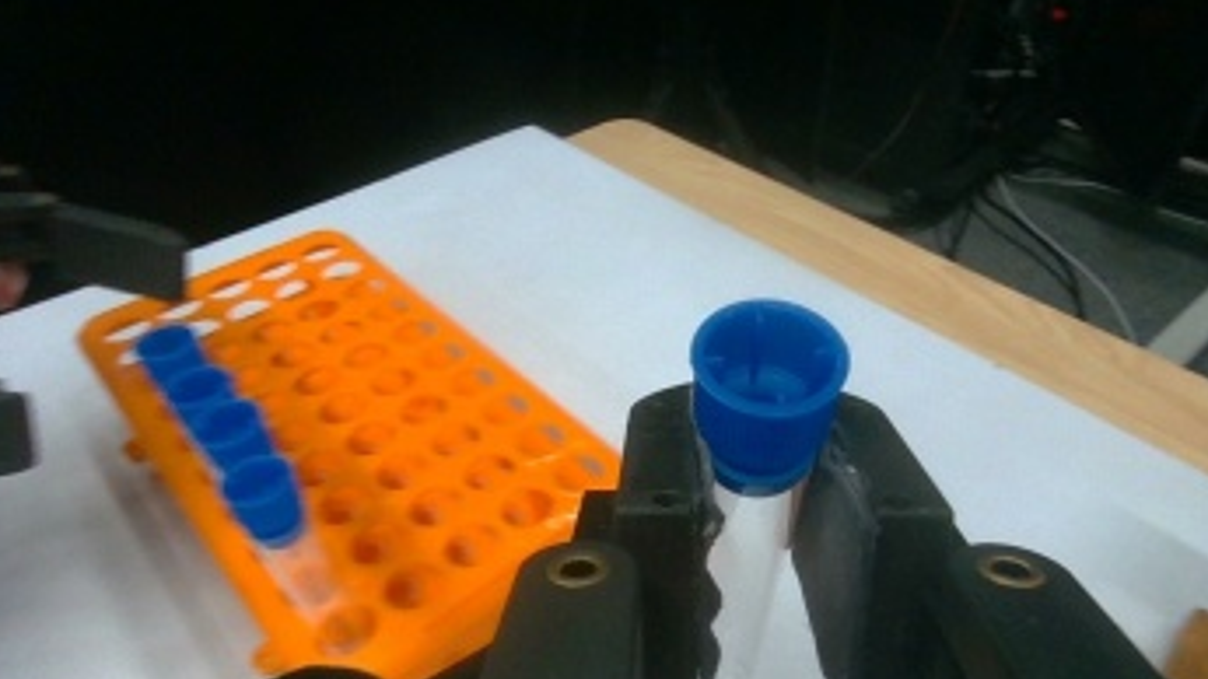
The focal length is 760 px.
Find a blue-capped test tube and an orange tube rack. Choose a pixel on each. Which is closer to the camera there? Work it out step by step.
Blue-capped test tube: at (758, 502), depth ≈ 7.9 cm
Orange tube rack: at (390, 449), depth ≈ 27.8 cm
Compare the depths: 7.9 < 27.8
Closer: blue-capped test tube
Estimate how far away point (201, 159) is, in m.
0.966
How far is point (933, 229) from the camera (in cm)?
166.7
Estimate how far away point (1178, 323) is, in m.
1.377
